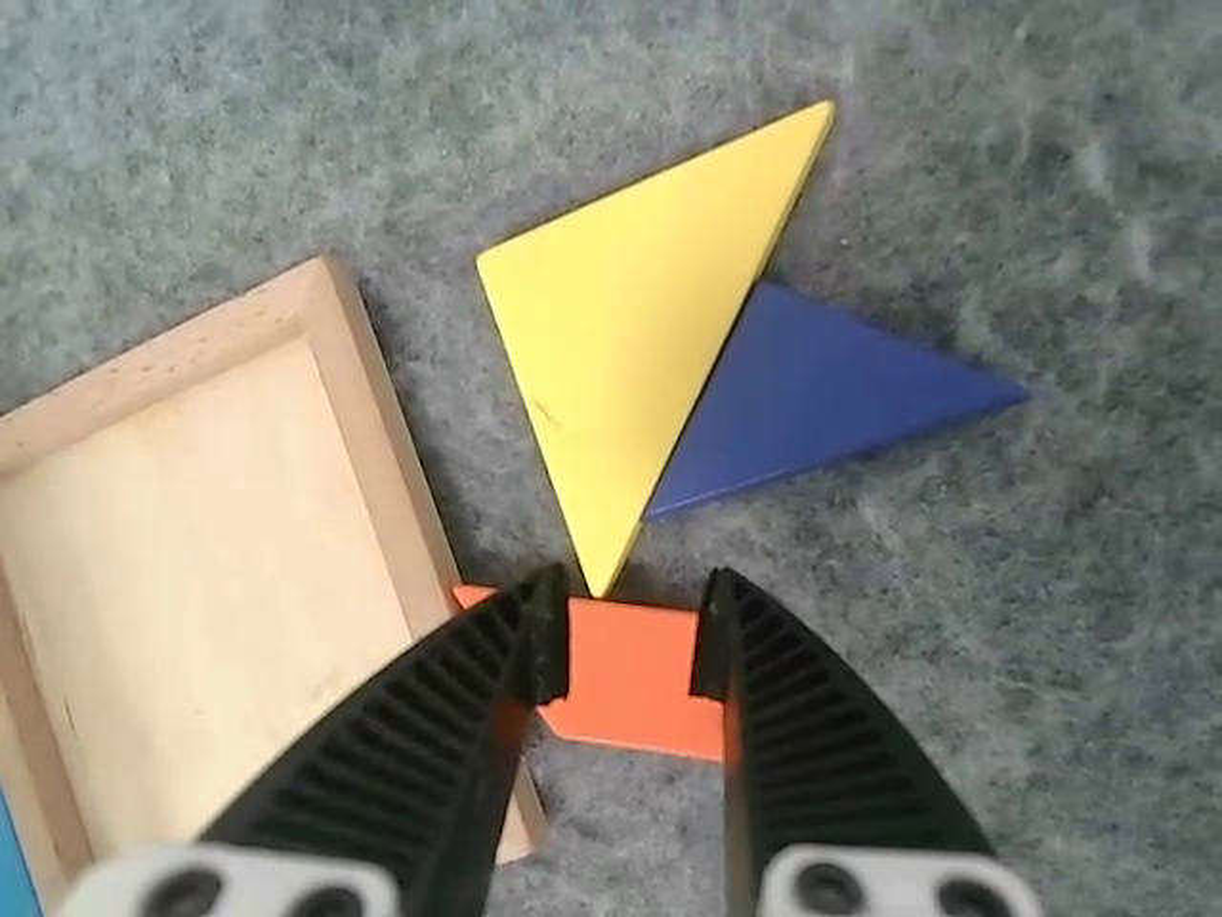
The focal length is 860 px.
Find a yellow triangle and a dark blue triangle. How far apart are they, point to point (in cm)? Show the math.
Yellow triangle: pixel (640, 344), depth ≈ 15.6 cm
Dark blue triangle: pixel (821, 390), depth ≈ 14.7 cm
Difference across the image ≈ 3.2 cm
Depth difference = 15.6 − 14.7 = 0.9 cm
Distance = √(difference across the image² + depth difference²) = √(3.2² + 0.9²) = 3.3 cm
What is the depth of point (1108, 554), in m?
0.143
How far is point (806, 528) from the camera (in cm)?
15.8
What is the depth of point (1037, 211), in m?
0.143
